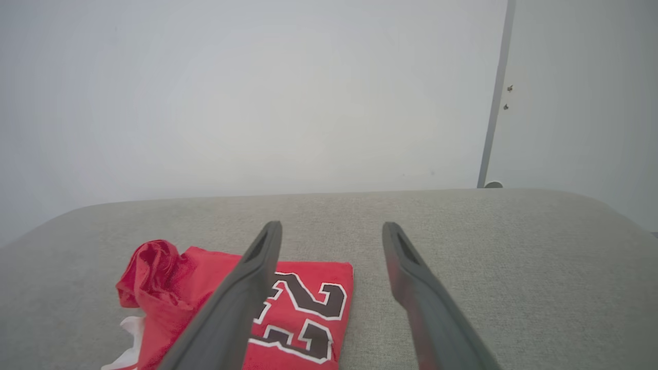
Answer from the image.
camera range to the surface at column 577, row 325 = 19 cm.
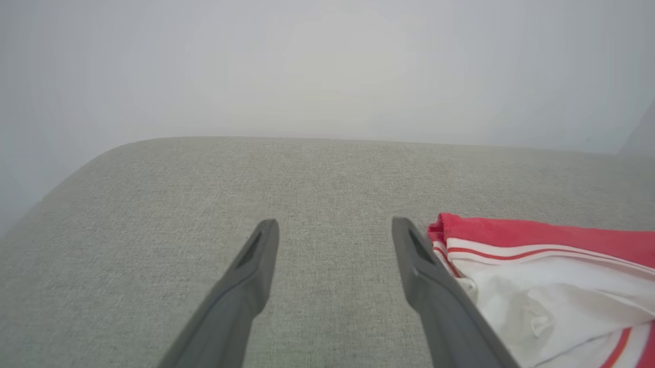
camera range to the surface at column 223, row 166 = 34 cm.
